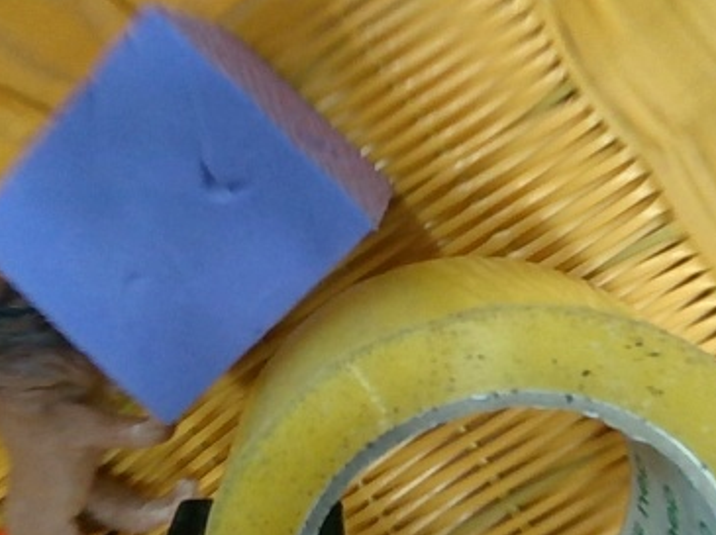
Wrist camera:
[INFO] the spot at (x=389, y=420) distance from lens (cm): 13
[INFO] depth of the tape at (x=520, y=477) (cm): 21
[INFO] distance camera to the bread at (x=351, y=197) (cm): not in frame
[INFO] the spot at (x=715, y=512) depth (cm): 14
